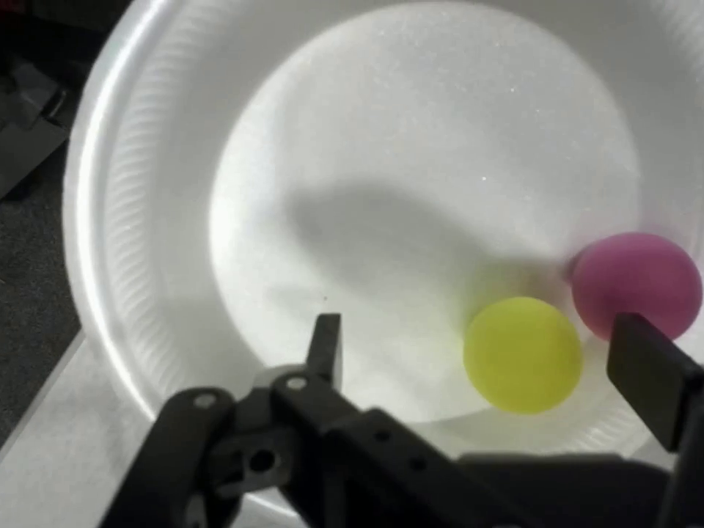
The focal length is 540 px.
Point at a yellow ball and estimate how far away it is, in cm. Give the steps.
Position in the image: (522, 355)
Edges: (463, 355), (582, 355)
Size in pixels = 582 − 463 = 119 px
Actual size ≈ 4.0 cm
Distance from the camera = focal length × actual size ÷ size in pixels = 540 × 4.0 ÷ 119 = 18.2 cm
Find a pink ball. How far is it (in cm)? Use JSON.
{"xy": [641, 282], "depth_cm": 17.7}
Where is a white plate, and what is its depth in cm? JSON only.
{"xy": [413, 117], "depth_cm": 17.7}
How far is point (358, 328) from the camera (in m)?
0.203
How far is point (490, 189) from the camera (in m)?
0.190
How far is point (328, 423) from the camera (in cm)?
9.8
